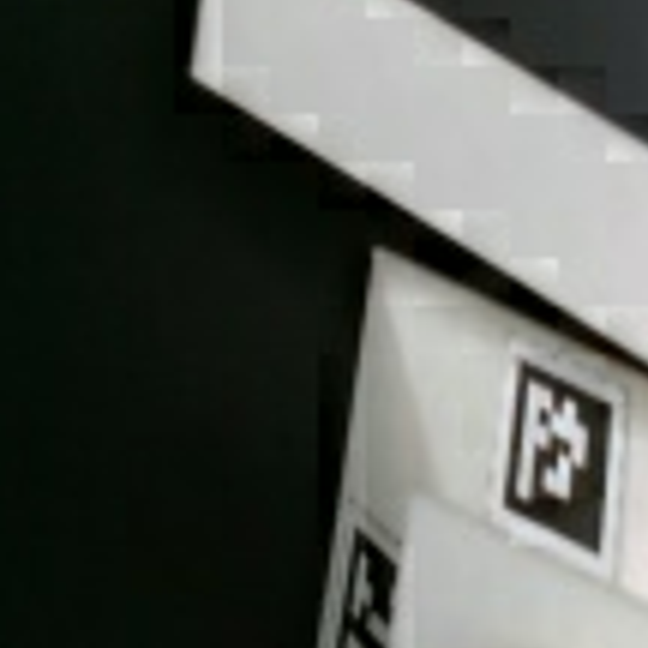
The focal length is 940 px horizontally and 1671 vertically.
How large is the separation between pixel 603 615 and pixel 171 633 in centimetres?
11.0

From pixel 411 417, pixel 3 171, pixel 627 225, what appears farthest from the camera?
pixel 3 171

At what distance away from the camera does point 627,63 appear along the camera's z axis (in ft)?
0.647

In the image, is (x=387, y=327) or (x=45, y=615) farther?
(x=45, y=615)

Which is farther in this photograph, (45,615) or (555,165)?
(45,615)

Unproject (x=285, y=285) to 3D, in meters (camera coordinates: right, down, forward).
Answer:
(-0.008, -0.005, 0.211)

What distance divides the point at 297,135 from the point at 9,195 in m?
0.075

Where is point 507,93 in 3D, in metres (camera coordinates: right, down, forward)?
(0.033, -0.024, 0.172)

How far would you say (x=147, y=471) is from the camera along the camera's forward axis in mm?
218

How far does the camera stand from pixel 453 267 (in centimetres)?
20.4

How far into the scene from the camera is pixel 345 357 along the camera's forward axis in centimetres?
21.0

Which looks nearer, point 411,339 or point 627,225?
point 627,225

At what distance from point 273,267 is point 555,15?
0.068 meters

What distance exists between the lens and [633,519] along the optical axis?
0.609 feet

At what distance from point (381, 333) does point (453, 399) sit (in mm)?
17

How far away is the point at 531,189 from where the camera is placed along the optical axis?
0.172 metres

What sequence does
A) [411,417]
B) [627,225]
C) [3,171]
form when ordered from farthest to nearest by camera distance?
[3,171] > [411,417] > [627,225]

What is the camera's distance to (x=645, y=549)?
0.185 metres

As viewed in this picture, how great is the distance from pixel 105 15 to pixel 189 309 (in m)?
0.040

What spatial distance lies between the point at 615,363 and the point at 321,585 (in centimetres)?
7.1

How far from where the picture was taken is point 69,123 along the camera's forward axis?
0.709 ft

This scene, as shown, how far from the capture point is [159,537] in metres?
0.218

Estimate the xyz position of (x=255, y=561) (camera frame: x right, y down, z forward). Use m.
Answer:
(-0.015, 0.030, 0.215)
